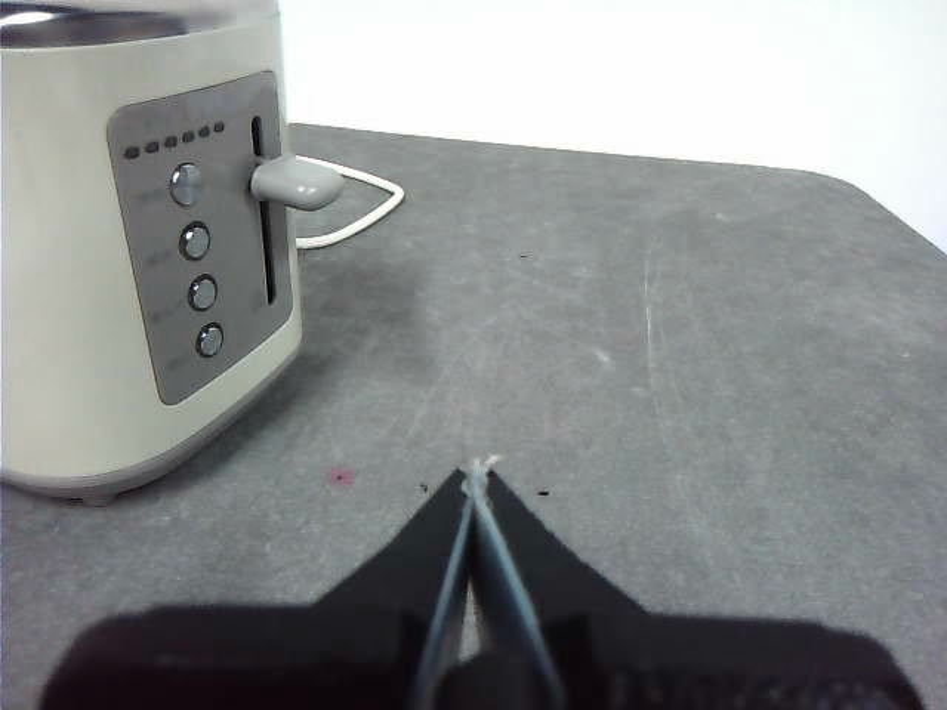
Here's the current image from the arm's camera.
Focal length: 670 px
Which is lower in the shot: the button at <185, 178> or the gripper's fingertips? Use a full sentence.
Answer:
The gripper's fingertips are lower in the shot.
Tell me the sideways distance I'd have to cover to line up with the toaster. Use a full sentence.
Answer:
Compared with the fingertips, the toaster sits off to the side by 10.6 cm left.
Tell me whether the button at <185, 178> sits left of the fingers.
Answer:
yes
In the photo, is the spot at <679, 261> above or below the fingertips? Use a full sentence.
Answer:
In the photo, the spot at <679, 261> is above the fingertips.
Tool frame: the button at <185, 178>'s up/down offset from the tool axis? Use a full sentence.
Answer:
According to the wrist camera, the button at <185, 178> sits relative to the claw's center line at 4.6 cm up.
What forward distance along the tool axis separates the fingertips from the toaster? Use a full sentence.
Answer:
In the pointing direction, the distance still to close between the jaws and the toaster is 10.5 cm.
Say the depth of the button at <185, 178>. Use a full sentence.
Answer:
The estimated depth of the button at <185, 178> from the camera is 22.7 cm.
